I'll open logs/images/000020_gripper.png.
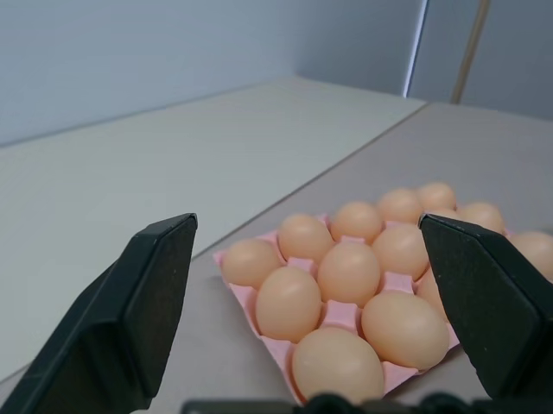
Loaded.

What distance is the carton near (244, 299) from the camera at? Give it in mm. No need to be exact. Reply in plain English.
197 mm or so.
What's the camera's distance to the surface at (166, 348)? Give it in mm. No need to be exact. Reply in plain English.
It's roughly 76 mm from the lens.
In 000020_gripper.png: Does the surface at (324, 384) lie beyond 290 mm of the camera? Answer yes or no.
no
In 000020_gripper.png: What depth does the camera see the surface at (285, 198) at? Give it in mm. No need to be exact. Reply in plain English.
344 mm or so.
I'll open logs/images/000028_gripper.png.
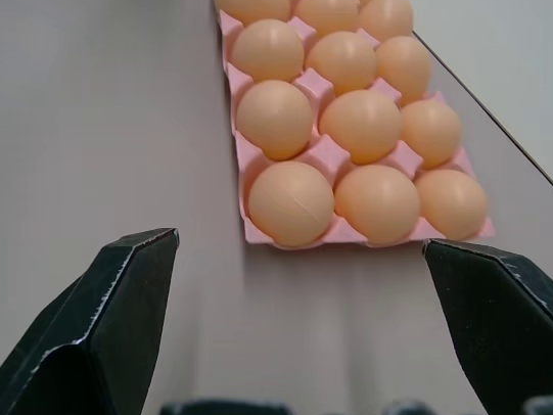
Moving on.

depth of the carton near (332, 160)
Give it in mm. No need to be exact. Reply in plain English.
I'd estimate 205 mm.
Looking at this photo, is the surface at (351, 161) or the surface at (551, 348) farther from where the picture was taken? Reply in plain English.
My answer is the surface at (351, 161).
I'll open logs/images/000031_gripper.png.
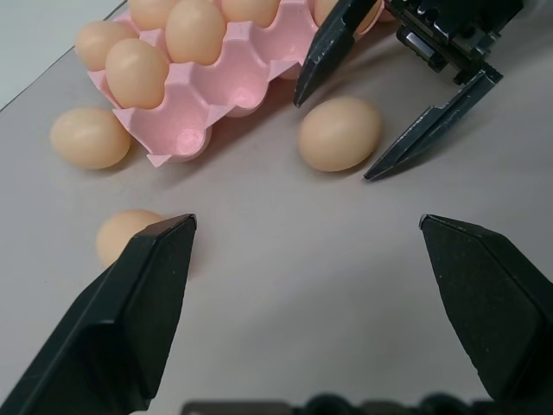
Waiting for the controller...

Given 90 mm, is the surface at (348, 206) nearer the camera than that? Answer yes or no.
no
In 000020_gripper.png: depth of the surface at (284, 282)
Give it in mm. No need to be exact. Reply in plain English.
Estimated at 189 mm.
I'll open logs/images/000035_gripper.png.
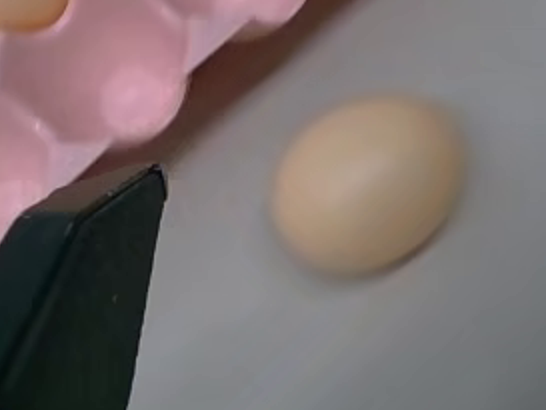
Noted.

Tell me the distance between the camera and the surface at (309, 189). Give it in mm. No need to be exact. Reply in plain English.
The depth is 174 mm.
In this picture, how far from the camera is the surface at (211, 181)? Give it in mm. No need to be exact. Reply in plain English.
Approximately 211 mm.
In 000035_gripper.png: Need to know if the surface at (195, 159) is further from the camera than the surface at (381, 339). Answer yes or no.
yes
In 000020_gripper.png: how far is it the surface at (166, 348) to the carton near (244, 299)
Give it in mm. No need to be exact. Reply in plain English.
Somewhere around 123 mm.
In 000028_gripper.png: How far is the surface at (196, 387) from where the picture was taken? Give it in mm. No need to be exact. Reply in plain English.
The surface at (196, 387) sits about 158 mm away.
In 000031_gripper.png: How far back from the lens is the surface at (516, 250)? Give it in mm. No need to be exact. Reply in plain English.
Maybe 73 mm.
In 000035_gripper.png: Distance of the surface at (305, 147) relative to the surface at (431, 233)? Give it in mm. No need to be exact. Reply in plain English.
35 mm
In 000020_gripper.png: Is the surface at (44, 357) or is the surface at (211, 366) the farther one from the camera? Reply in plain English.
I'd go with the surface at (211, 366).
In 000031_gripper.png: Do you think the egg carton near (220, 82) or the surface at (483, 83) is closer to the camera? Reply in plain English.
the surface at (483, 83)
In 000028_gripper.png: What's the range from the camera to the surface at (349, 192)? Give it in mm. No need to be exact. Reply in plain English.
Estimated at 197 mm.
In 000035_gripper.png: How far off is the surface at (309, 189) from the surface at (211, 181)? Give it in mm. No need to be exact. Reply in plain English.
Estimated: 44 mm.
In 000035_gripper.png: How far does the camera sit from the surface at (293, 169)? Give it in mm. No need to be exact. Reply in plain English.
Estimated at 178 mm.
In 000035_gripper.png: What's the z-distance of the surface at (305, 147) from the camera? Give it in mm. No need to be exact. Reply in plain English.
Maybe 177 mm.
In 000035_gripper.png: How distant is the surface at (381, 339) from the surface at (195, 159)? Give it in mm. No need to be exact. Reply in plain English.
Around 71 mm.
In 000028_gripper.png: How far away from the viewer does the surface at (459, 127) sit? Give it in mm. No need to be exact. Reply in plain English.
231 mm or so.
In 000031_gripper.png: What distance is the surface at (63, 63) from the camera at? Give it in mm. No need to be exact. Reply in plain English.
The depth is 271 mm.
